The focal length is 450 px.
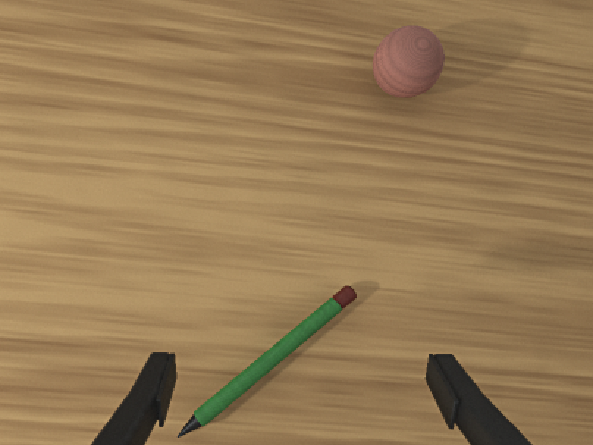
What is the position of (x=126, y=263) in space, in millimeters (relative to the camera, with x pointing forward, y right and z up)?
(207, -81, -19)

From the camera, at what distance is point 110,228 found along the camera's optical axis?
8.21 inches

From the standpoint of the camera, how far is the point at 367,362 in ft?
0.728

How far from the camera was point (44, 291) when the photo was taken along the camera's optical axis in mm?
198

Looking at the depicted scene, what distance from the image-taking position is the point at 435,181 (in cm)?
24.6

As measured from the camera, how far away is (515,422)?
231 mm

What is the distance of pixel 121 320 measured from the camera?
202mm

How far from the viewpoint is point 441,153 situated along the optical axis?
24.9 cm

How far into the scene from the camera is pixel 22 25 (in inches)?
8.54

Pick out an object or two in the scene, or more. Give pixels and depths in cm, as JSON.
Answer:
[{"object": "pen", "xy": [269, 360], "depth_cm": 20.5}, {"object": "ball", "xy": [408, 62], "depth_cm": 21.9}]

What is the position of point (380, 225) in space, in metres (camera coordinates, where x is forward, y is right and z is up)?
(0.235, 0.042, -0.002)
